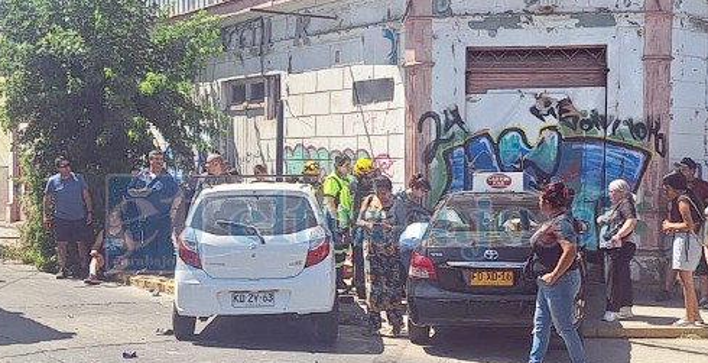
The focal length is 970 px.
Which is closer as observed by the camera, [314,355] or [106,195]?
[314,355]

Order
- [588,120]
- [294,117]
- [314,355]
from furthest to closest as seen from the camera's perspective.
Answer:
[294,117]
[588,120]
[314,355]

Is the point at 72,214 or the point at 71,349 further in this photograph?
the point at 72,214

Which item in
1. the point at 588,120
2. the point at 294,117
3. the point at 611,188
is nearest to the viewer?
the point at 611,188

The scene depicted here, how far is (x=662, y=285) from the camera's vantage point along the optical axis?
42.1 feet

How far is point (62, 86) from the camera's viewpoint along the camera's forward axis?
15.1 metres

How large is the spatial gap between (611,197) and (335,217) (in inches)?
140

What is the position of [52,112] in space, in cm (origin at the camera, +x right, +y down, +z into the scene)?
(-464, -107, 1507)

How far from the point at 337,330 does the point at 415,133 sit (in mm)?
4454

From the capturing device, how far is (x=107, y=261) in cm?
1463

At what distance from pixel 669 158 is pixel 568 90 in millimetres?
1627

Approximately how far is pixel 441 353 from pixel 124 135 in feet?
25.8

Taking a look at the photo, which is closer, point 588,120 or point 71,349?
point 71,349

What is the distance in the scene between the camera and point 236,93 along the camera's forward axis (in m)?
18.1

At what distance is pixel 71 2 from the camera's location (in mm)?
15143

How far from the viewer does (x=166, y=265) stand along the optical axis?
1459cm

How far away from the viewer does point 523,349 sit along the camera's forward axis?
30.8 ft

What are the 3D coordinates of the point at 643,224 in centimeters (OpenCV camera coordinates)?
(390, 58, 1298)

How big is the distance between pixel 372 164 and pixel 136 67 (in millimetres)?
4525

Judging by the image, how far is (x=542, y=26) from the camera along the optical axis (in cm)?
1315

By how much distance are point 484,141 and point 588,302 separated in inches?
114

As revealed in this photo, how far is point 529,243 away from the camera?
904cm

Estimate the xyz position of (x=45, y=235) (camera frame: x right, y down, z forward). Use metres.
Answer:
(-4.89, 0.85, 15.54)
